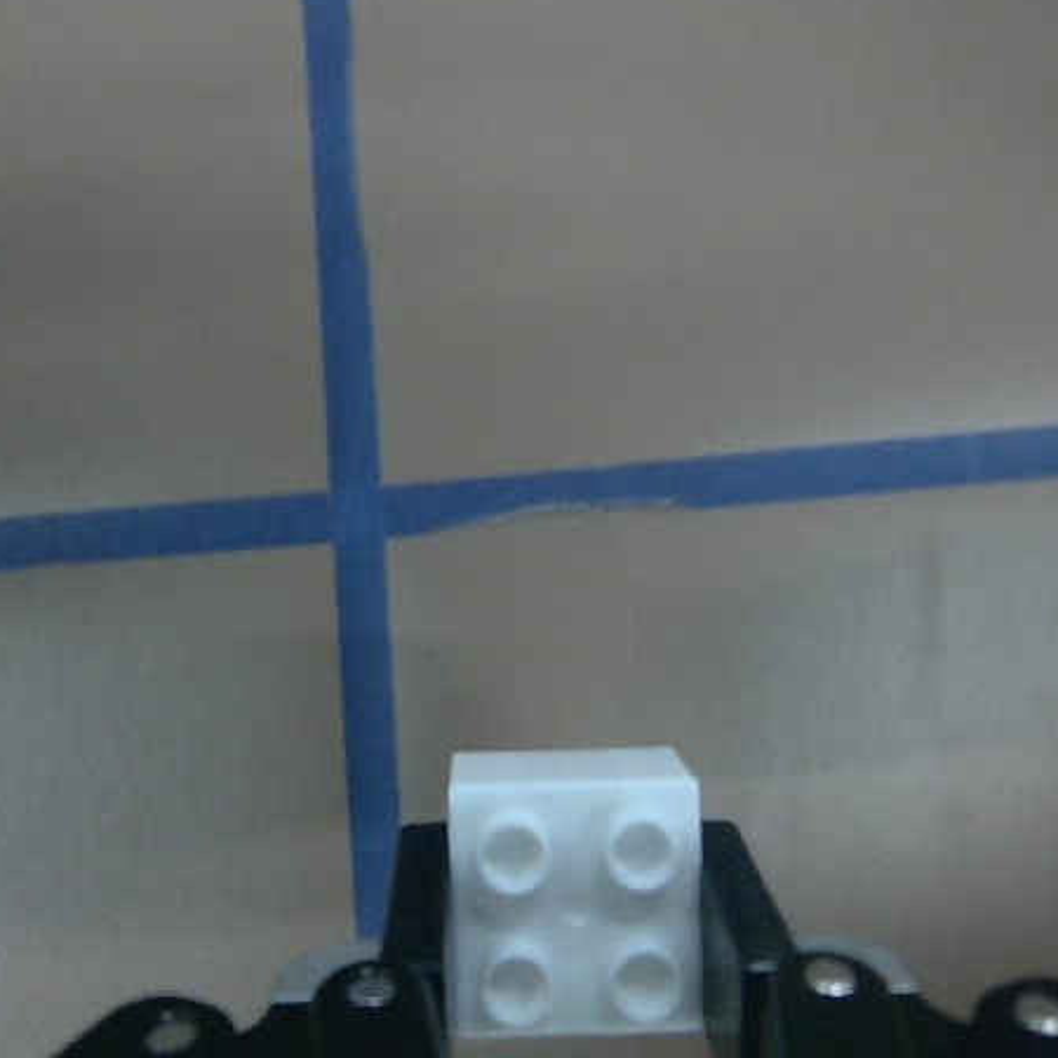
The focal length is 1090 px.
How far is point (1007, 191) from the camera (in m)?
0.213
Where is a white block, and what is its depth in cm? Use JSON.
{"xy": [574, 939], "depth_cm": 13.1}
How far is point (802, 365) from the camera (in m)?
0.211
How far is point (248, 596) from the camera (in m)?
0.207
